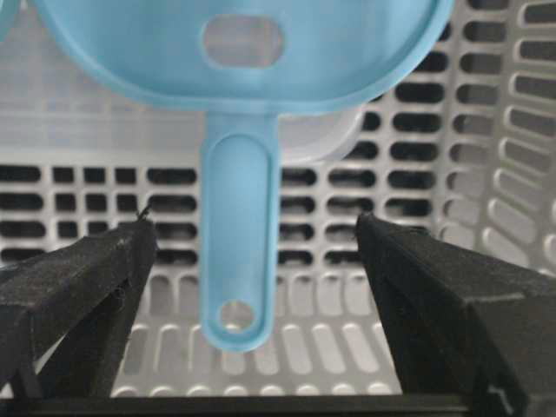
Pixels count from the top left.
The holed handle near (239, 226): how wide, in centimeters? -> That'd be about 2.5 centimeters.
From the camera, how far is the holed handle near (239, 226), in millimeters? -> Looks like 177 millimeters.
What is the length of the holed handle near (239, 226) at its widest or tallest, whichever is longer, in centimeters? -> Roughly 7.9 centimeters at its longest.
